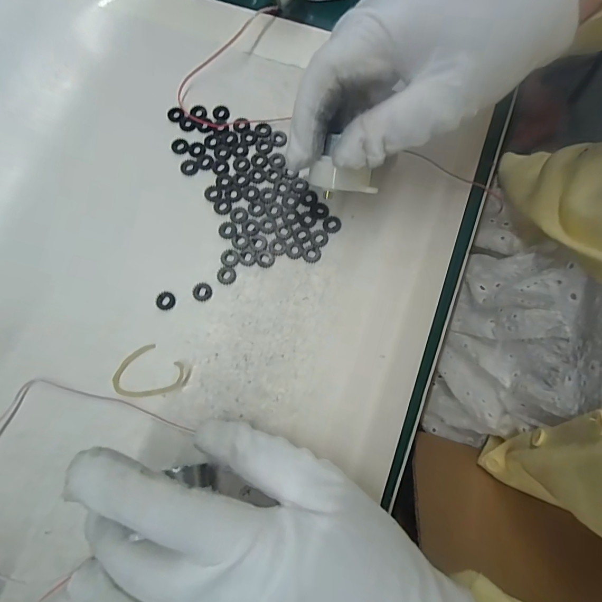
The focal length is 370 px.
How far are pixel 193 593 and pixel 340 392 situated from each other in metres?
0.10

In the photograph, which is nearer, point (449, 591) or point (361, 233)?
point (449, 591)

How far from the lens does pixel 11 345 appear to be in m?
0.21

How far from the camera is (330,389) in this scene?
0.20 m

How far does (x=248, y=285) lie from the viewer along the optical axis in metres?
0.21

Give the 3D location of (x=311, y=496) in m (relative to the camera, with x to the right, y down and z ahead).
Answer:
(0.004, 0.083, 0.159)

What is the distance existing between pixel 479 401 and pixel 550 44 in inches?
10.00

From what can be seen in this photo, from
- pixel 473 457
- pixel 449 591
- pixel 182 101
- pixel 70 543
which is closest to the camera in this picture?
pixel 449 591

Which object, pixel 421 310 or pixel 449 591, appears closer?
pixel 449 591

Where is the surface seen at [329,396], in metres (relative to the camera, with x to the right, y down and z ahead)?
(0.015, 0.050, 0.197)

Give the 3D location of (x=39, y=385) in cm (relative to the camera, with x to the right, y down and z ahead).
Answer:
(-14.0, 4.5, 20.0)

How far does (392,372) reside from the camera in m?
0.20

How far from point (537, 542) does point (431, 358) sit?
179 millimetres

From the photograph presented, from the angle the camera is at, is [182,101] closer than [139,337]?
No

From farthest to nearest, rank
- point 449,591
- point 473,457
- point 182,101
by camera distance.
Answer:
point 473,457, point 182,101, point 449,591

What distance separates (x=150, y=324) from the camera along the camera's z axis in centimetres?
20.8

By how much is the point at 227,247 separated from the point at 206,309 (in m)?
0.04

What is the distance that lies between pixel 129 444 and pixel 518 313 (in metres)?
0.27

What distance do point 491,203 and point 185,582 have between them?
1.199 ft

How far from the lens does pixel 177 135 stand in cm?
23.7

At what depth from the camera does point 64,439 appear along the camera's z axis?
19.5 centimetres

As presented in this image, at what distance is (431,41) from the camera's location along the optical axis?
0.514ft

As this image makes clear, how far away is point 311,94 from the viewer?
17.0cm
